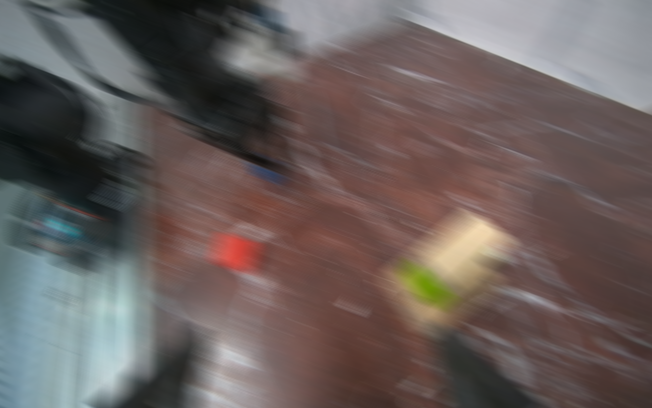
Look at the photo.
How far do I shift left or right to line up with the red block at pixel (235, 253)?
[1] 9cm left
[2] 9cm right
1
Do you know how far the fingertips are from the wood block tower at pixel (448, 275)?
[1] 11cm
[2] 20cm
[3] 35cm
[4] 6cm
1
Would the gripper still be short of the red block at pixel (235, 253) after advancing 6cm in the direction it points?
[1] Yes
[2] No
1
